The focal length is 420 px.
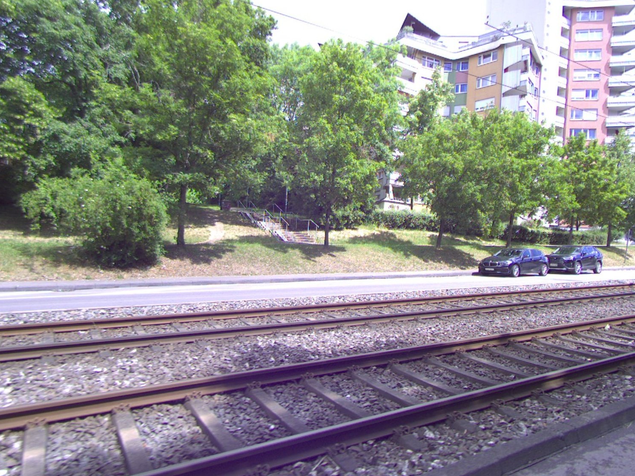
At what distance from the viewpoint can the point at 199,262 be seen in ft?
54.5

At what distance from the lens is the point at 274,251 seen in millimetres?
19599

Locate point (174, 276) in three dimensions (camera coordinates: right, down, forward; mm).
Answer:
(-4941, 1287, 14293)

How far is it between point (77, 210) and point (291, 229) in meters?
16.1

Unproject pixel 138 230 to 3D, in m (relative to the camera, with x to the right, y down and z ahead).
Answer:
(-6.32, -0.26, 14.54)

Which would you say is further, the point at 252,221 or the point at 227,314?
the point at 252,221

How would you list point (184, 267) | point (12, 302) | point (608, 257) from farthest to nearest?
1. point (608, 257)
2. point (184, 267)
3. point (12, 302)

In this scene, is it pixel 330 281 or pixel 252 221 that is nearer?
pixel 330 281

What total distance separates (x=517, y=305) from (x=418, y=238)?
858 inches

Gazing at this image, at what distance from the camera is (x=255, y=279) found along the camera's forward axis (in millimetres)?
15459

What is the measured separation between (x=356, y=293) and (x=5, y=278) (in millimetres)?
10670

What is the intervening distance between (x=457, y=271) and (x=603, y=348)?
15326 mm

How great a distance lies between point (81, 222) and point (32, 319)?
26.9ft

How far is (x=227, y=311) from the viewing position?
803 cm

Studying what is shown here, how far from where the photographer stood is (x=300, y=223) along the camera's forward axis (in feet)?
104

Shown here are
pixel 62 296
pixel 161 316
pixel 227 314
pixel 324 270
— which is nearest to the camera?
pixel 161 316

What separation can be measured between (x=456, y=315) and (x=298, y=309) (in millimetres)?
3301

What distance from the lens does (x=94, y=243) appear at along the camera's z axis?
1454cm

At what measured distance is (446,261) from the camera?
24534 millimetres

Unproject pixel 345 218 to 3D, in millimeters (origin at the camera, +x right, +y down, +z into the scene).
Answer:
(2052, -1424, 31633)

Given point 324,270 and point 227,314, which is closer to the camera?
point 227,314

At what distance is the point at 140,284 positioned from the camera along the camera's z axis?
12.8 meters

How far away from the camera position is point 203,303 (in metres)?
8.50
